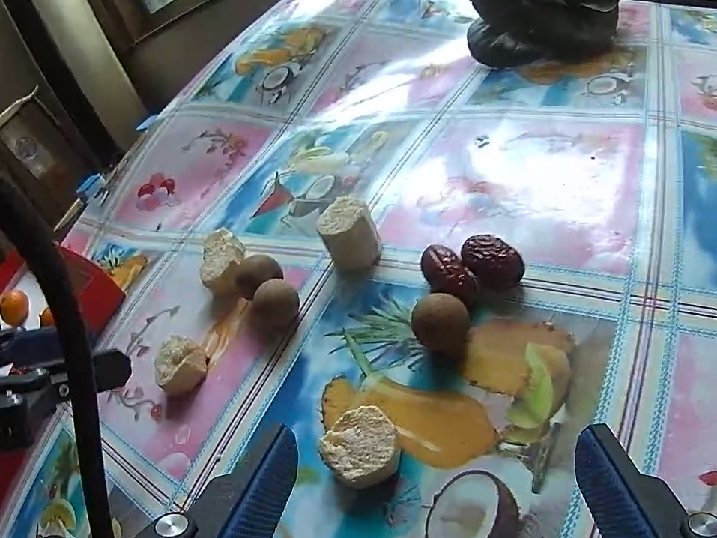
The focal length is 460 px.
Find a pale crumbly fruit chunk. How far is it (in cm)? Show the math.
Position in the image: (359, 447)
Edges: (332, 472), (393, 423)
Apparent size = sqrt((393 - 332)**2 + (472 - 423)**2) = 78 px
True size ~ 2.7 cm
Depth = focal length * true size / apparent size = 460 * 2.7 / 78 = 15.9 cm
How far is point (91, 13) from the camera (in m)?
1.239
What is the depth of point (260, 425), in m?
0.182
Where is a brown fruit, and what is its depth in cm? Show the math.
Position in the image: (443, 268)
Edges: (425, 249), (470, 304)
Apparent size = sqrt((470 - 425)**2 + (304 - 249)**2) = 71 px
True size ~ 3.1 cm
Depth = focal length * true size / apparent size = 460 * 3.1 / 71 = 20.1 cm
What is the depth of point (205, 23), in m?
1.335
